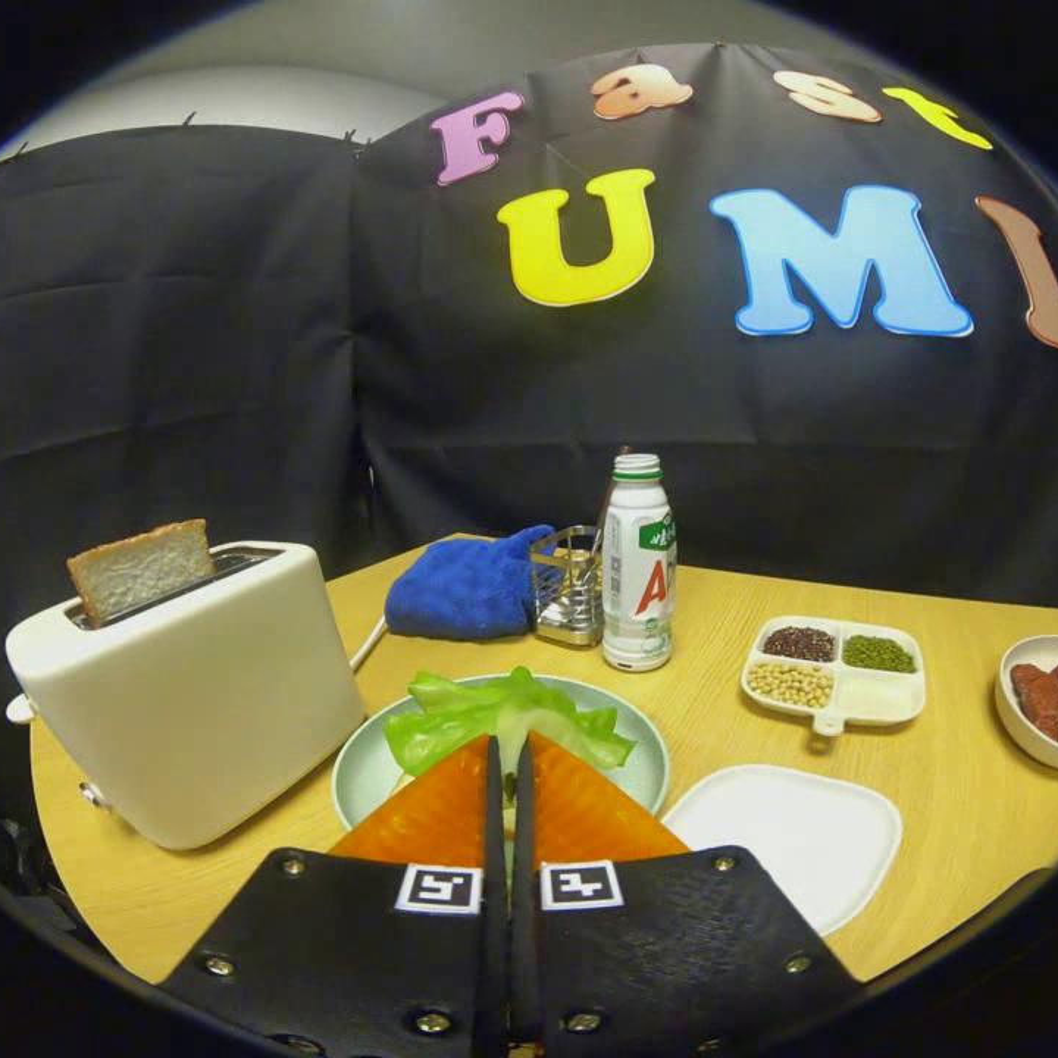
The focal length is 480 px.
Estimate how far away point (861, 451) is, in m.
0.506
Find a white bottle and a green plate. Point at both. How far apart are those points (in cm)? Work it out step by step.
White bottle: pixel (638, 566), depth ≈ 37.2 cm
Green plate: pixel (638, 764), depth ≈ 27.5 cm
Difference in the image plane ≈ 14.5 cm
Depth difference = 37.2 - 27.5 = 9.7 cm
Straight-line distance = sqrt(difference in the image plane^2 + depth difference^2) = sqrt(14.5^2 + 9.7^2) = 17.4 cm
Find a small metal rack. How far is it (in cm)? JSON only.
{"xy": [569, 587], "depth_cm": 46.8}
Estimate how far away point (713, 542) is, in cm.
68.7
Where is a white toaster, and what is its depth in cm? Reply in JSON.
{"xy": [191, 704], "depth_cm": 20.5}
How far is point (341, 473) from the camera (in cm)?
111.2
